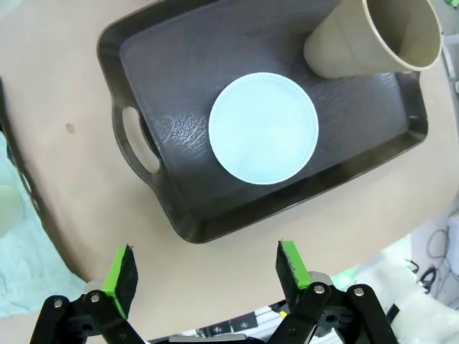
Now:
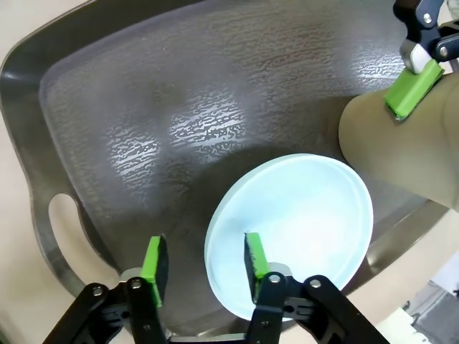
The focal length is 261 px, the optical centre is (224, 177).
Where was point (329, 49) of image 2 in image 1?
[291, 23]
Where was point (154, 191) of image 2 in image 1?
[184, 105]
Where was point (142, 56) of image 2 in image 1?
[178, 33]
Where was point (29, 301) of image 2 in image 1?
[91, 191]
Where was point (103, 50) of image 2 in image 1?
[157, 30]
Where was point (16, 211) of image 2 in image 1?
[97, 122]
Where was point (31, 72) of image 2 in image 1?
[116, 41]
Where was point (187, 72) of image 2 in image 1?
[203, 40]
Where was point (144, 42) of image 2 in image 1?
[179, 26]
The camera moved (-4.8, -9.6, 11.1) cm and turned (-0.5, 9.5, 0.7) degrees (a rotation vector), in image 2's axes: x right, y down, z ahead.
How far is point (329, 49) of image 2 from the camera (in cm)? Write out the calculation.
In image 1: (291, 23)
Lens distortion: too large to triangulate
Depth by eye: about 17.6 cm
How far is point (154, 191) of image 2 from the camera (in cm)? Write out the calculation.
In image 1: (184, 105)
Lens distortion: small
Without the rotation = (184, 105) rotated by (0.5, -9.5, -0.7) degrees = (137, 100)
Disparity in y = 100 - 191 = -91 px
Pixels from centre = 100 - 177 = -77 px
Depth = (focal length * move down - pixels from centre * move ahead) / disparity = (261 * (-9.6) - (-77) * 11.1) / (-91) = (-2505.6 - (-854.7)) / (-91) = -1650.9 / (-91) = 18.1 cm
